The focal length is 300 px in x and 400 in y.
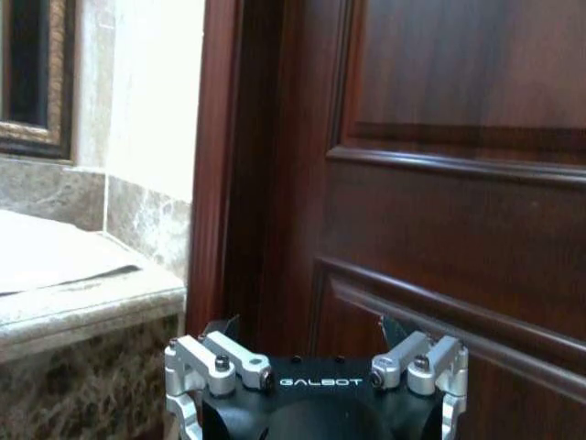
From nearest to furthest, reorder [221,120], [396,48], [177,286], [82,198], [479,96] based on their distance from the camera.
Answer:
[479,96] < [396,48] < [221,120] < [177,286] < [82,198]

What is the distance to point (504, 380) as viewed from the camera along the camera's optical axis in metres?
0.36

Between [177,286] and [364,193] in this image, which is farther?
[177,286]

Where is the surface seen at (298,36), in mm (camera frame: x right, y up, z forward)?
(3, 251, 529)

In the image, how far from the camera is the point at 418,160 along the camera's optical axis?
413 millimetres

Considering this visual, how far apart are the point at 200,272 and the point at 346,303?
0.834 ft

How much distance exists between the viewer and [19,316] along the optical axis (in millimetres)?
376

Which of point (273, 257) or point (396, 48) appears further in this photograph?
point (273, 257)

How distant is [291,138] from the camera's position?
54.1 cm

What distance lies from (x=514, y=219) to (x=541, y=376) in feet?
0.45

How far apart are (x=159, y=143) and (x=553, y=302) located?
67.1 centimetres

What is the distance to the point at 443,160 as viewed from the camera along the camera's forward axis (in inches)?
15.54

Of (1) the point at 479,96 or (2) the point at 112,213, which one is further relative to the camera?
(2) the point at 112,213

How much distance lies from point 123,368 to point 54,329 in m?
0.14

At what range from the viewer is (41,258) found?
0.49m

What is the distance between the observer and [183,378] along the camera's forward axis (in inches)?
5.95

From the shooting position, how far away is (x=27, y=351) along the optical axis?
0.37m

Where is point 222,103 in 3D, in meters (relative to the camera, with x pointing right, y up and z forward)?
(-0.118, 0.147, 0.480)

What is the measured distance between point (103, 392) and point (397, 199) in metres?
0.52

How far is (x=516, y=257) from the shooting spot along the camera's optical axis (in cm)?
34.9

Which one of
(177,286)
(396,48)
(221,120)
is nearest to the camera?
(396,48)

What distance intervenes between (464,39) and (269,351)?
494mm

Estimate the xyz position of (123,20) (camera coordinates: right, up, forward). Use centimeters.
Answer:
(-42.4, 37.4, 72.5)
